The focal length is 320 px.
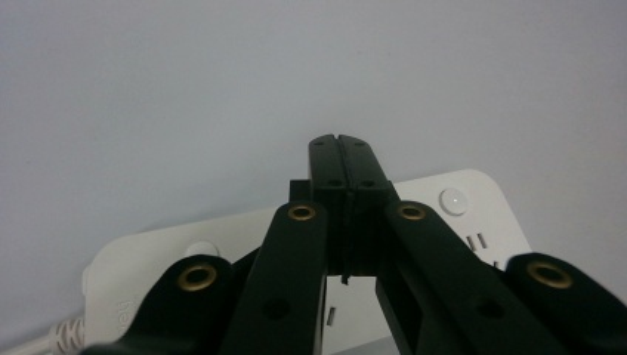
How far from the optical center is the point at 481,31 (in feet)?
0.93

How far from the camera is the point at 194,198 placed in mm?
184

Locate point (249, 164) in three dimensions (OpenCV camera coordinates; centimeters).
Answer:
(-4.0, -0.8, 19.7)

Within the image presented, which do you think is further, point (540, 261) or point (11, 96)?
point (11, 96)

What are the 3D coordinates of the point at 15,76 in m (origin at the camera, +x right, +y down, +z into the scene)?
(-0.189, -0.064, 0.202)

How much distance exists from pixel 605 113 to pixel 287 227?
0.31m

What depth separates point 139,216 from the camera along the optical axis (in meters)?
0.17

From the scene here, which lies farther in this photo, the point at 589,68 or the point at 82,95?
the point at 589,68

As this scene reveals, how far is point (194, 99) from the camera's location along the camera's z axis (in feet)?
0.70

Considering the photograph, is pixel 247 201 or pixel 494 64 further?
pixel 494 64

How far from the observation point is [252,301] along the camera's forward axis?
0.05m

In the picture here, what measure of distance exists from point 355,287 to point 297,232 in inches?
3.38

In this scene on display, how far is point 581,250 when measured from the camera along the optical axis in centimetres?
20.2

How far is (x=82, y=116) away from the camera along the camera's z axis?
0.20 meters

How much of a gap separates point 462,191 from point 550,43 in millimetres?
222

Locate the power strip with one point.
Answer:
(444, 212)

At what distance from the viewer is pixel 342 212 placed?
8.6 cm

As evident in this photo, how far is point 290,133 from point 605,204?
8.73 inches
